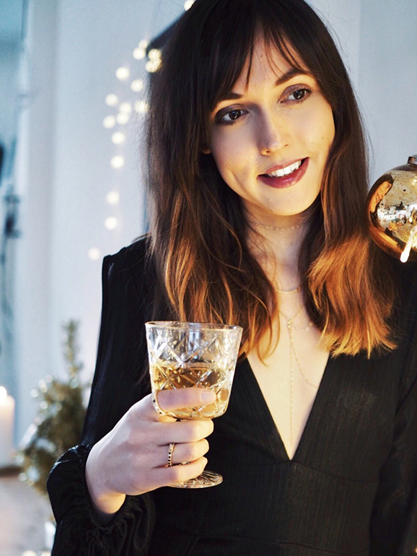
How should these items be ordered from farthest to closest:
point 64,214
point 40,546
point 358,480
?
point 64,214, point 40,546, point 358,480

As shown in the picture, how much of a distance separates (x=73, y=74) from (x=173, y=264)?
8.64 feet

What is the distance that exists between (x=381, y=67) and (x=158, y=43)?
1.10m

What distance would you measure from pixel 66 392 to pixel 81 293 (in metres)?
1.10

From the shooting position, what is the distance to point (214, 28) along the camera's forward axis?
1.13 metres

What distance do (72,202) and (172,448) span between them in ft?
9.11

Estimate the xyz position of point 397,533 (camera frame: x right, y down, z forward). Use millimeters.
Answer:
(288, 388, 1180)

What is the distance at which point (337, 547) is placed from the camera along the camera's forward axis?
1143mm

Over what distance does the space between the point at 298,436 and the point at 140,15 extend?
1918 millimetres

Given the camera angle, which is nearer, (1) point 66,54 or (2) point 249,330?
(2) point 249,330

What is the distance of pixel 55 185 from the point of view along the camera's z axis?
4003 mm

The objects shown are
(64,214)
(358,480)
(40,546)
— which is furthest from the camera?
(64,214)

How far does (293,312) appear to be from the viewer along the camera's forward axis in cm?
125

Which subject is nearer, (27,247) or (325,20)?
(325,20)

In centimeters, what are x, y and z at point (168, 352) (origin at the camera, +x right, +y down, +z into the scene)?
(-4, 8, 86)

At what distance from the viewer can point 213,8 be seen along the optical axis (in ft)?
3.74

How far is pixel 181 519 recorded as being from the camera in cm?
119

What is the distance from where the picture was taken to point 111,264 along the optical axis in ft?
4.42

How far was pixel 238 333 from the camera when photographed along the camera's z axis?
883 millimetres

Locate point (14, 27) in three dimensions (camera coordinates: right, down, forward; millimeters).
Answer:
(-1059, -1366, 4248)

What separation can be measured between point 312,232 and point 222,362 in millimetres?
451

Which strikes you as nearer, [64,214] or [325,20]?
[325,20]

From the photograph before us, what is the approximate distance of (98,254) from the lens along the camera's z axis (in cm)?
310
